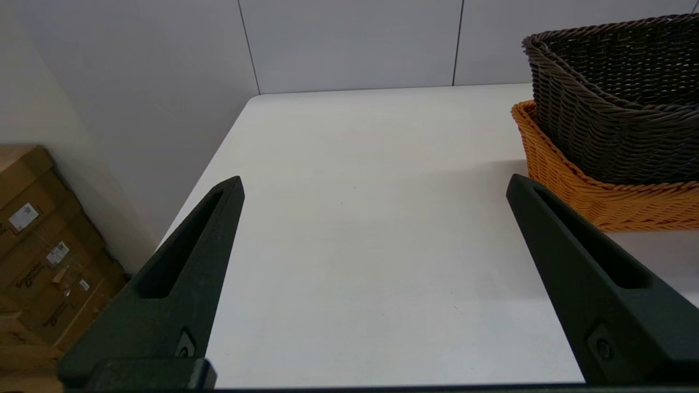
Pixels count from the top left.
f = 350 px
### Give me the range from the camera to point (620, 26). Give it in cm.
40.5 centimeters.

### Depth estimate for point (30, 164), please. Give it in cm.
79.1 centimeters.

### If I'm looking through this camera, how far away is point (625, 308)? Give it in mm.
70 millimeters.

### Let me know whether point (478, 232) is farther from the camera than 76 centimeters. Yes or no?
No.

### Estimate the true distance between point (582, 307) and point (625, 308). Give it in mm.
14 millimeters.

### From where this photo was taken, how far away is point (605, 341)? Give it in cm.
7.6 centimeters.

